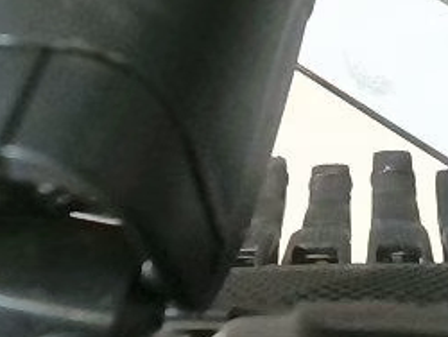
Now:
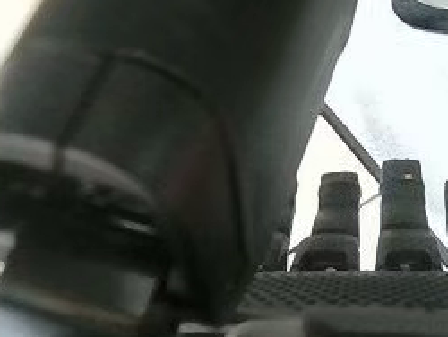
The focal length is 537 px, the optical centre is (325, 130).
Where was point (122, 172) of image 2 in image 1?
on the gripper
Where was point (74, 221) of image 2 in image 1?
on the gripper
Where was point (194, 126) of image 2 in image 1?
on the gripper
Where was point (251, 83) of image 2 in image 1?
on the gripper
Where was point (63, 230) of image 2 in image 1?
on the gripper
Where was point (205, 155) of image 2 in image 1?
on the gripper
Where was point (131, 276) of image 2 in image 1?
on the gripper
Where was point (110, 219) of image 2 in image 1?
on the gripper
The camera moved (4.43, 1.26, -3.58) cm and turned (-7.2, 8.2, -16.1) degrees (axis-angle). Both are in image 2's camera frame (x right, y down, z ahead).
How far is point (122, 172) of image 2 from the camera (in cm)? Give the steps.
In image 1: it moves with the camera, so can't triangulate
Depth by eye ≈ 4.8 cm
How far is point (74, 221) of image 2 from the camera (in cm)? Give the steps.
In image 1: it moves with the camera, so can't triangulate
Depth by eye ≈ 5.3 cm
